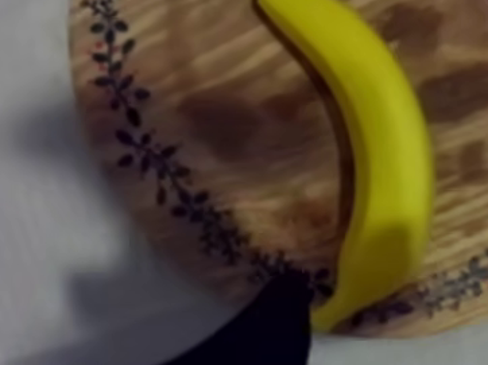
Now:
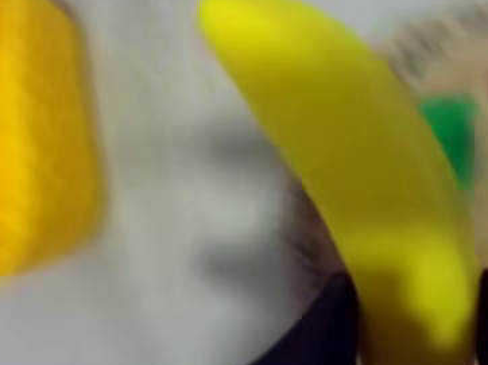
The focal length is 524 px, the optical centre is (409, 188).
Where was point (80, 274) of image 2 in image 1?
out of view
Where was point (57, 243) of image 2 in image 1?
out of view
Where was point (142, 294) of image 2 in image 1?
out of view
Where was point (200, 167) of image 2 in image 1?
out of view
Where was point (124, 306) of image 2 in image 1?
out of view
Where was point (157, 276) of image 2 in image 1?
out of view
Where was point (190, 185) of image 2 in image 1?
out of view
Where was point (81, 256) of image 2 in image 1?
out of view
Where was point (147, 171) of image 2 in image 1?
out of view
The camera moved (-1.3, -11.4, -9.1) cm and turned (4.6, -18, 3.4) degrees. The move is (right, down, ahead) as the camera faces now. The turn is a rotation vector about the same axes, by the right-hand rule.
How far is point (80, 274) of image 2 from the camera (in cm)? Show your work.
Match in image 1: out of view, so can't triangulate
Depth by eye ≈ 35.6 cm
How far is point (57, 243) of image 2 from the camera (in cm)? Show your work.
Match in image 1: out of view, so can't triangulate
Depth by eye ≈ 31.0 cm
